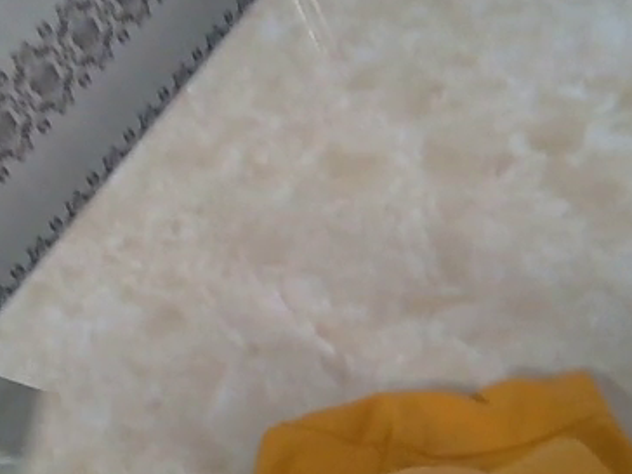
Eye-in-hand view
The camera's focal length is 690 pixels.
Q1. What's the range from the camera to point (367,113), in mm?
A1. 555 mm

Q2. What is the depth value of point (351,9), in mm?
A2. 641 mm

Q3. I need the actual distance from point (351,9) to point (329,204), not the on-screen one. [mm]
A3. 221 mm

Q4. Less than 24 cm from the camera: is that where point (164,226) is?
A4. No

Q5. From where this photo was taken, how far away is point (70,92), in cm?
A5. 65.2 cm

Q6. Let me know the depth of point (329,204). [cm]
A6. 51.2 cm

